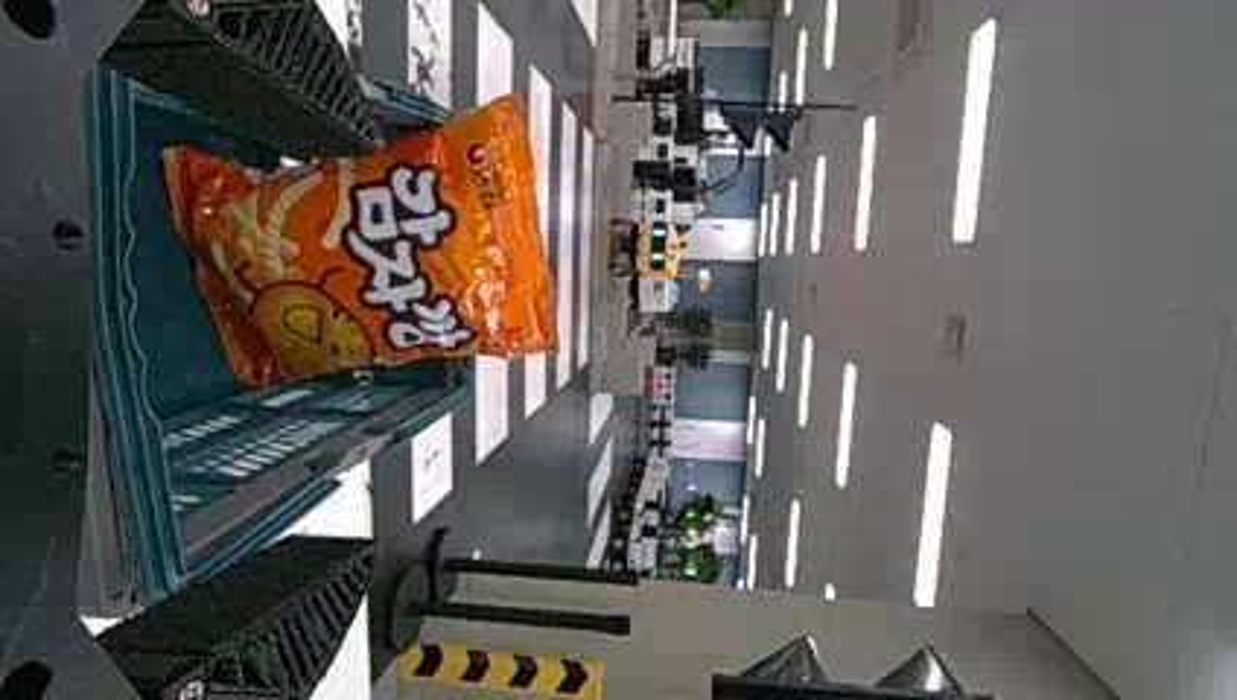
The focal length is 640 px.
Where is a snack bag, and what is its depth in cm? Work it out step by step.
Location: (371, 263)
Edge pixels: (195, 274), (536, 223)
Span in pixels = sqrt((536 - 195)**2 + (274 - 223)**2) = 345 px
Physical span ~ 21.7 cm
Distance = focal length * physical span / span in pixels = 640 * 21.7 / 345 = 40.3 cm
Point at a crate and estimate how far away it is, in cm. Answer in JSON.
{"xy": [220, 459], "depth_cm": 31.0}
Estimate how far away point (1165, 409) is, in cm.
215.2
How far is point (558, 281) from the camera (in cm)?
487.9
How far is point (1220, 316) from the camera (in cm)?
194.7
